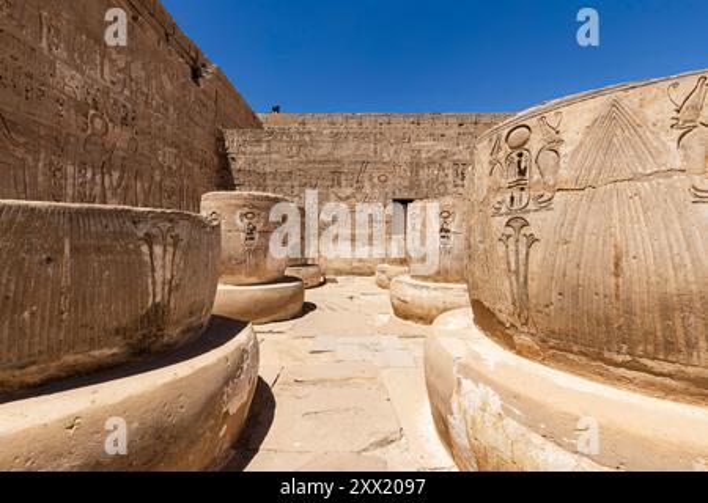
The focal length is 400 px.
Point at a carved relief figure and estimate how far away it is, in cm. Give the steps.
Location: (518, 263)
Edge pixels: (516, 217), (521, 324)
Size in pixels = sqrt((521 - 516)^2 + (324 - 217)^2) = 107 px
Actual size ≈ 80.4 cm
Depth = focal length * actual size / size in pixels = 400 * 80.4 / 107 = 300.6 cm
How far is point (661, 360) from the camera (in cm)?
243.2
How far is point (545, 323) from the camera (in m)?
2.835
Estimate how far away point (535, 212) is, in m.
2.873
